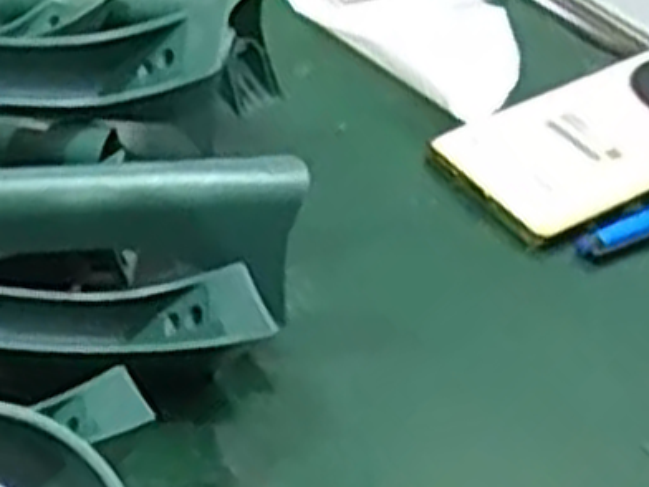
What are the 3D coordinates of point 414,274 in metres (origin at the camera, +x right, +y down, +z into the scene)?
(0.037, 0.013, 0.516)

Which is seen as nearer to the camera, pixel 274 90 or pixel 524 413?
pixel 524 413

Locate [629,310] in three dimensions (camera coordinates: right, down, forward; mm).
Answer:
(122, 27, 513)

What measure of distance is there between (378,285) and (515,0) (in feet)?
0.721

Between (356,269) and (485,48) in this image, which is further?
(485,48)

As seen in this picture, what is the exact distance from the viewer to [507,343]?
1.614ft

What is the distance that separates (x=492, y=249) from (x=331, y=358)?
0.332ft

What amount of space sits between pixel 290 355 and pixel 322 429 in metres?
0.037

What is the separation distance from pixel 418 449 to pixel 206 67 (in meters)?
0.154

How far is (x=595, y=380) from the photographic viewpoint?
1.578 feet

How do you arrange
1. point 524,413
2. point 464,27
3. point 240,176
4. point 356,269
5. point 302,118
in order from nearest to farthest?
point 240,176
point 524,413
point 356,269
point 302,118
point 464,27

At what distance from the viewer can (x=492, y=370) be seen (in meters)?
0.480

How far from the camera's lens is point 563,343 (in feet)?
1.629

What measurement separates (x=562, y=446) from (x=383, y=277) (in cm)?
10.2

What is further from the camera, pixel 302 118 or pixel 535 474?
pixel 302 118

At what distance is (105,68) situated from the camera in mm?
459

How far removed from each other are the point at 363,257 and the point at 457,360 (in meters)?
0.063

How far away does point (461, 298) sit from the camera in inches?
20.08

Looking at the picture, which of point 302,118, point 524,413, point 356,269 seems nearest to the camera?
point 524,413

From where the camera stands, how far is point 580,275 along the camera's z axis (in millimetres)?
527

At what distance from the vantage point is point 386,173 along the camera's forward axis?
0.556 metres

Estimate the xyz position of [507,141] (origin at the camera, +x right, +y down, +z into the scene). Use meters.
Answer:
(0.081, -0.045, 0.567)

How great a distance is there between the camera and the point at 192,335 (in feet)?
1.368
